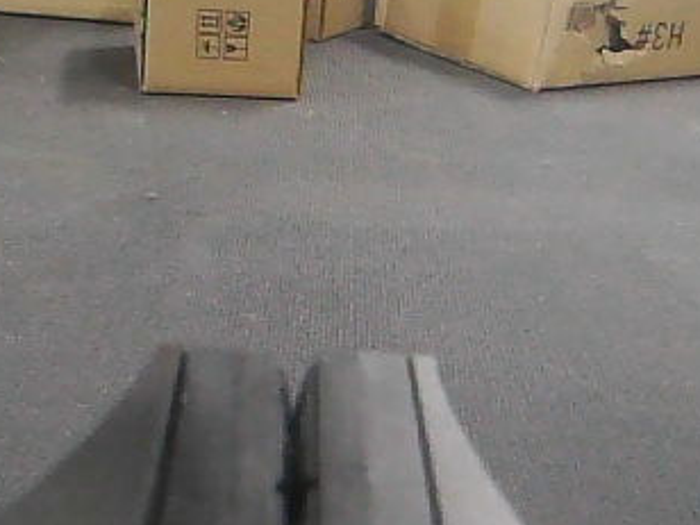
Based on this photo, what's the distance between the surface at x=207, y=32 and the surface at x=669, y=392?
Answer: The distance of the surface at x=207, y=32 from the surface at x=669, y=392 is about 0.426 m.
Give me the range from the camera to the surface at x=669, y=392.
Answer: The distance from the camera to the surface at x=669, y=392 is 0.454 m.
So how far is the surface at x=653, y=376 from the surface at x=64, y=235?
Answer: The segment joining the surface at x=653, y=376 and the surface at x=64, y=235 has a length of 0.271 m.
